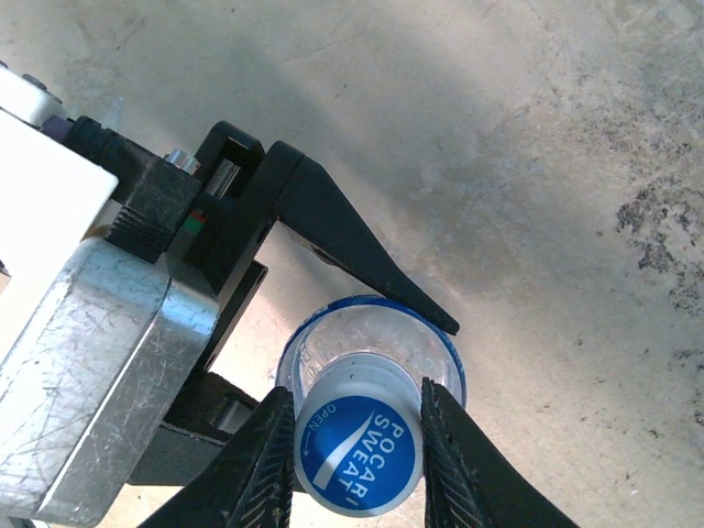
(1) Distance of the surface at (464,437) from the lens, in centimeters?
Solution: 6.8 centimeters
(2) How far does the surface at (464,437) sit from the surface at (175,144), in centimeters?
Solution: 27.1 centimeters
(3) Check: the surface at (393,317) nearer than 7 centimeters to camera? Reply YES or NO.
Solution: NO
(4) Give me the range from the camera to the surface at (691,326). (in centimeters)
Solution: 24.2 centimeters
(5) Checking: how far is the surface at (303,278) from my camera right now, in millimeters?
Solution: 263 millimeters
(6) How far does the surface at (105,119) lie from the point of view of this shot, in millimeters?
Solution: 286 millimeters
